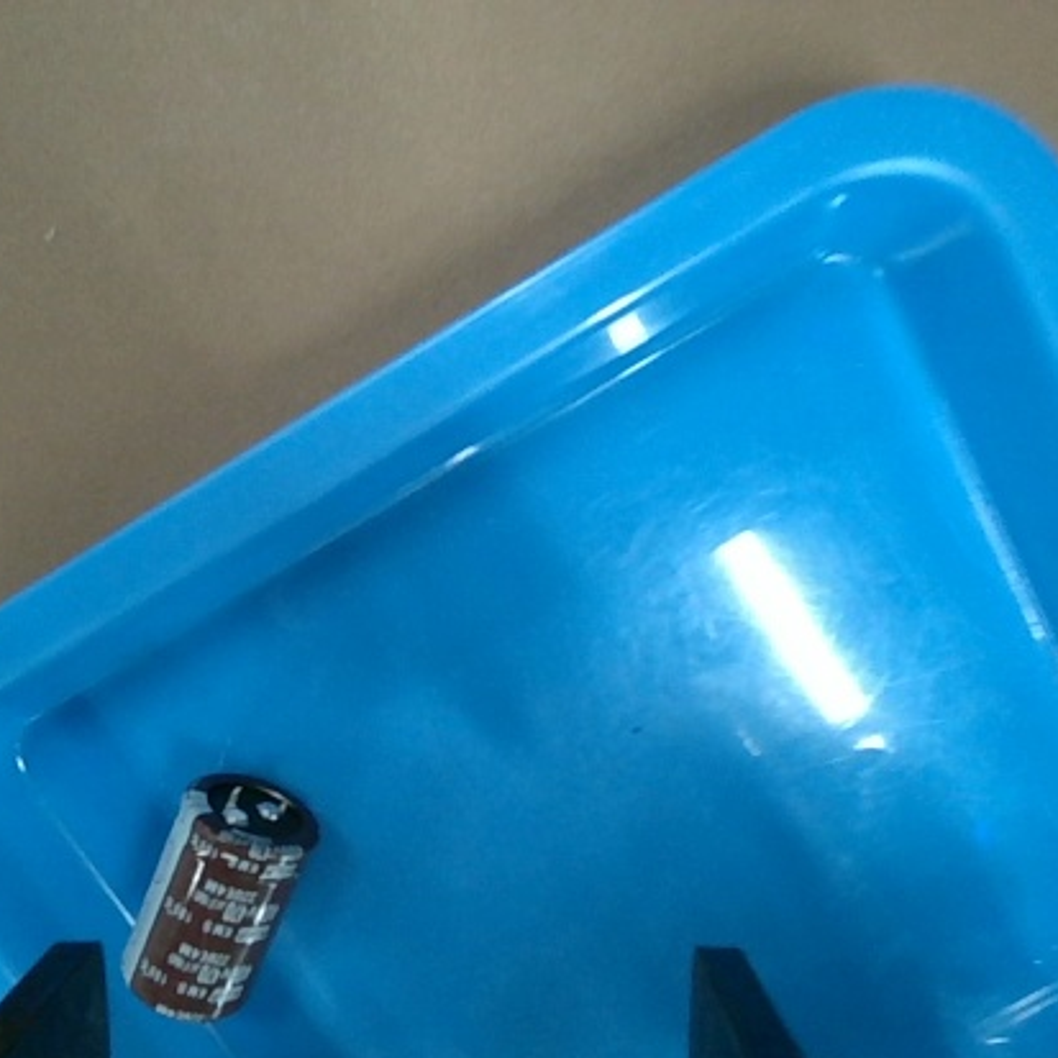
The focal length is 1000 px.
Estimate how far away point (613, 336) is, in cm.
18.3
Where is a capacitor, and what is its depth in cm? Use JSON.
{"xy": [239, 838], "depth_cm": 20.1}
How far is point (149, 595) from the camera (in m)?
0.19
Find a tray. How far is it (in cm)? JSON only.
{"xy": [756, 590], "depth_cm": 21.3}
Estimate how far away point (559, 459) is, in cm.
20.7
